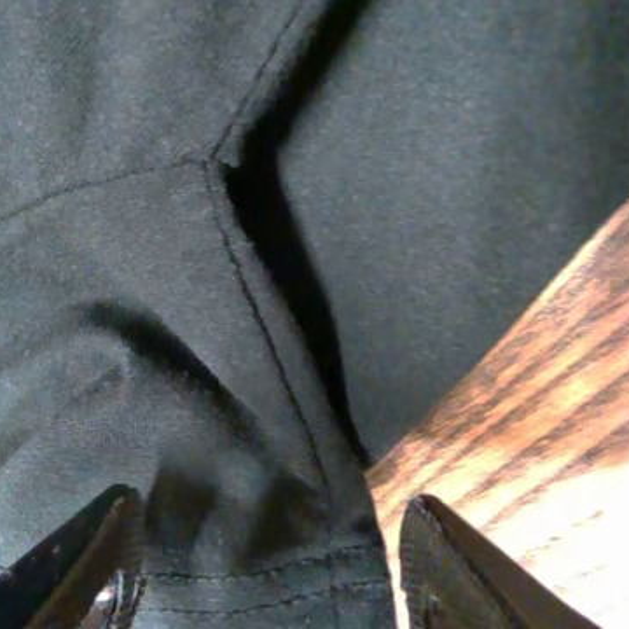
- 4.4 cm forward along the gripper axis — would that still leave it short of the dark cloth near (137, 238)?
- no
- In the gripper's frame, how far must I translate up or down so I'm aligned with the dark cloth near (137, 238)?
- Shift 4.3 cm up.
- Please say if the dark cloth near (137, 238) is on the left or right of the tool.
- Pretty sure it's left.
